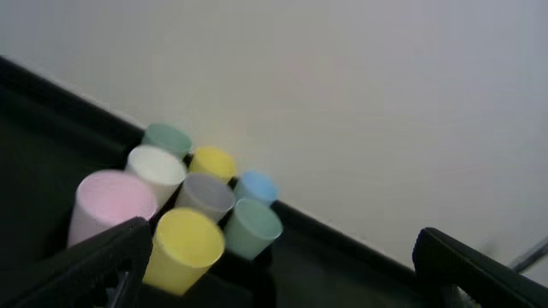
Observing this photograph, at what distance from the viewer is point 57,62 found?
1.686 feet

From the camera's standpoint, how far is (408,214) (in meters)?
0.663

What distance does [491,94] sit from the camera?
53.8 cm

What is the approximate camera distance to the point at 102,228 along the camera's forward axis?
0.896ft

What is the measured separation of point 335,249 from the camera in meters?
0.683

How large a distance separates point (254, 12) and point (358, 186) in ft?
1.393

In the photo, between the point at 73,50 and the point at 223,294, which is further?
the point at 73,50

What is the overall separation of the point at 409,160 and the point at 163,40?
55.7 cm

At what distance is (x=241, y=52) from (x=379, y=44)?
25.3cm

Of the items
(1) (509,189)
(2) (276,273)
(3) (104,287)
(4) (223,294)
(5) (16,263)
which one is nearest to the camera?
(3) (104,287)

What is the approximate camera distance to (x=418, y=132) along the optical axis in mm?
575

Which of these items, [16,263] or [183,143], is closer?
[16,263]

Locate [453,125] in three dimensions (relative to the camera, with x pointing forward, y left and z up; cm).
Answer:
(56.7, -37.9, 6.0)

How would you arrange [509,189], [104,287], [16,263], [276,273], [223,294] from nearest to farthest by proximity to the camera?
[104,287] → [16,263] → [223,294] → [276,273] → [509,189]

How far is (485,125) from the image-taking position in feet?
1.855

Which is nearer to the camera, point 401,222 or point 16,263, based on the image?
point 16,263

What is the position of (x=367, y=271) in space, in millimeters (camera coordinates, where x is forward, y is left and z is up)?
(682, -243, -290)

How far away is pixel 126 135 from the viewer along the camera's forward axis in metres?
0.551

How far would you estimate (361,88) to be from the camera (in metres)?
0.542

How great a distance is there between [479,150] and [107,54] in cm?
77.7

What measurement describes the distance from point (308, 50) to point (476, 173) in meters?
0.466

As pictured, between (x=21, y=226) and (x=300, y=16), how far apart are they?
0.500 meters

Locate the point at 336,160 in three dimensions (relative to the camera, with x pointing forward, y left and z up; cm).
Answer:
(60.8, -14.8, -1.3)
